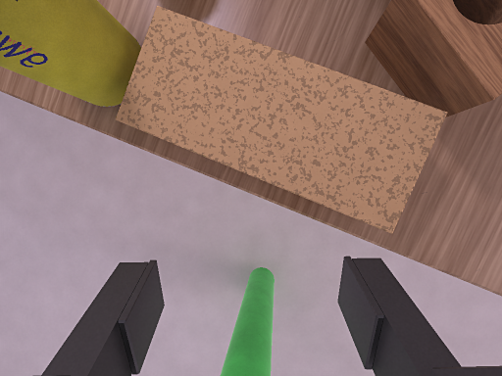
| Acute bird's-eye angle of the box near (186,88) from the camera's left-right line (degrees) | 22° |
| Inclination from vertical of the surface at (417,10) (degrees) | 1° |
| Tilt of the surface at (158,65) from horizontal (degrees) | 0° |
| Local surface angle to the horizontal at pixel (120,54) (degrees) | 90° |
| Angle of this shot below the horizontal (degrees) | 84° |
